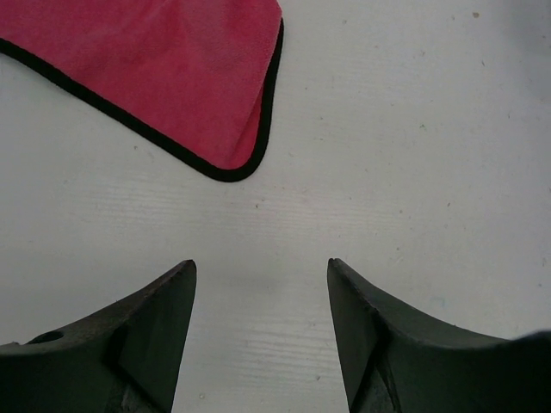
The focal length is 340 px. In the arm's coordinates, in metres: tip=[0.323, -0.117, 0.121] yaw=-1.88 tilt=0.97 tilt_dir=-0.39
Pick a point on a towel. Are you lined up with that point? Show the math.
Towel: pixel (182, 70)
Where the gripper would land if lowered vertically: (251, 259)
Error right in the picture ≈ -0.056 m
Error up in the picture ≈ 0.145 m
Picture right, in the arm's axes = (cos(yaw), sin(yaw)) = (cos(-1.88), sin(-1.88)) = (-0.304, -0.953)
Picture up, in the arm's axes = (-sin(yaw), cos(yaw)) = (0.953, -0.304)
Move = error right × picture right + error up × picture up = -0.056 × (-0.304, -0.953) + 0.145 × (0.953, -0.304) = (0.155, 0.009) m
Target = tip + move = (0.323, -0.117) + (0.155, 0.009) = (0.478, -0.108) m
Distance to move = √(0.155² + 0.009²) = 0.155 m
Lined up (within 0.02 m)? 0.155 ≥ 0.02, so no
